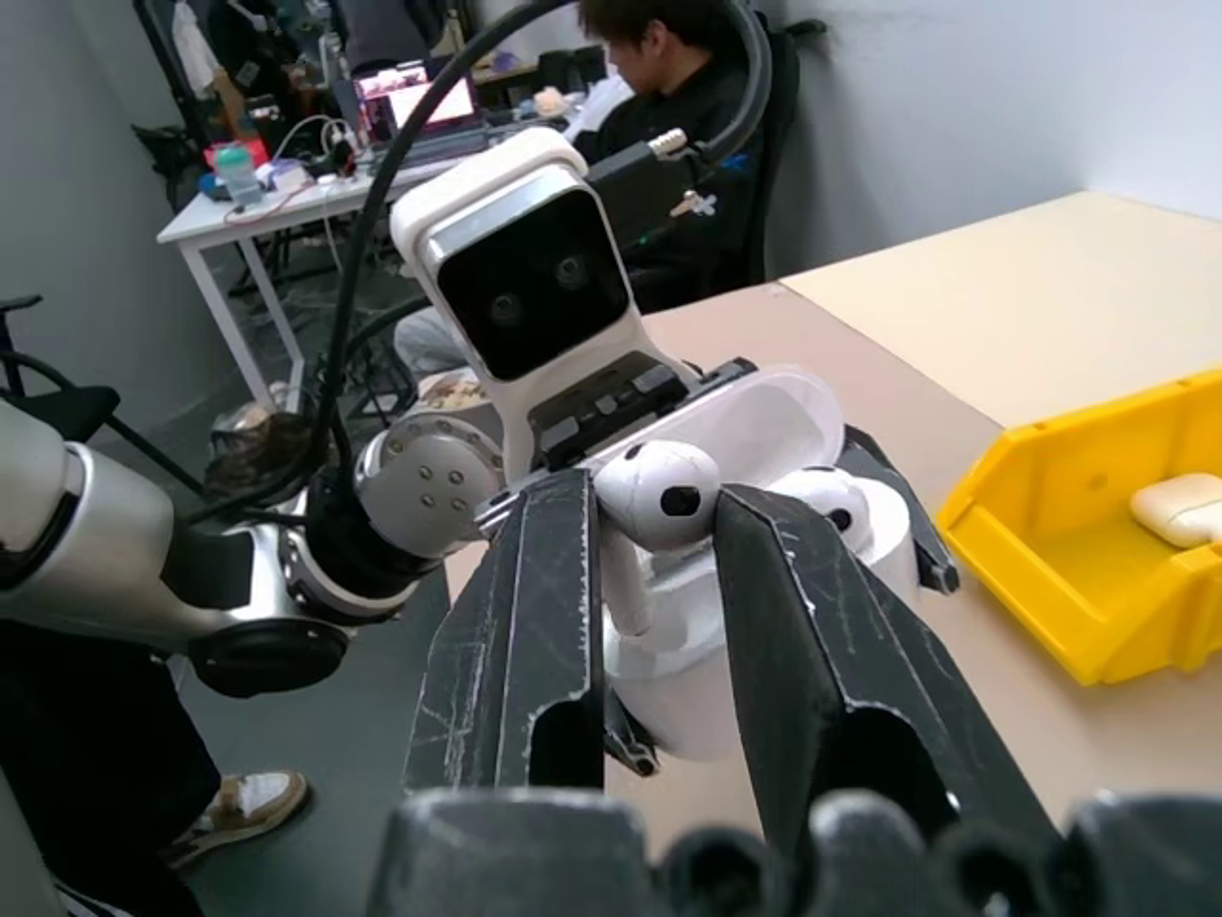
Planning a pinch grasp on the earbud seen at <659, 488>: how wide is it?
Maybe 0.6 inches.

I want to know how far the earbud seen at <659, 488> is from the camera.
Somewhere near 3.9 inches.

